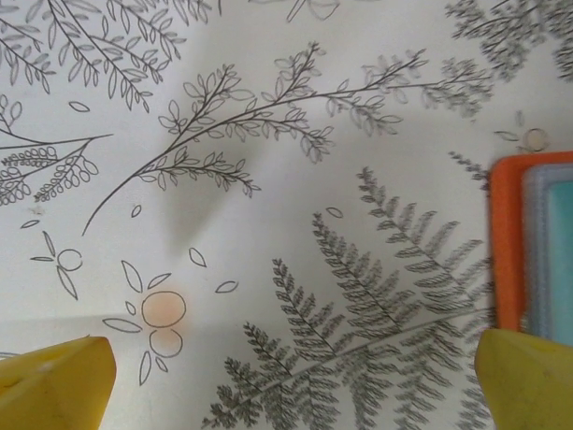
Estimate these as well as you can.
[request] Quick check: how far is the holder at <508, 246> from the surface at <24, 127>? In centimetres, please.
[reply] about 14.7 cm
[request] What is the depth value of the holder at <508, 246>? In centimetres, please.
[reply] about 10.9 cm
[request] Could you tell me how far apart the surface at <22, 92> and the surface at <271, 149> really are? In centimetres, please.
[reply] about 7.3 cm
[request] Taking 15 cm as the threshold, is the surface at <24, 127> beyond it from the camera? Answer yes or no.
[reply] no
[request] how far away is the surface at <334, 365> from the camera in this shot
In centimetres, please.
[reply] about 11.1 cm
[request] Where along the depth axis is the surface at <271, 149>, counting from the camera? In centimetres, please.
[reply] about 10.8 cm
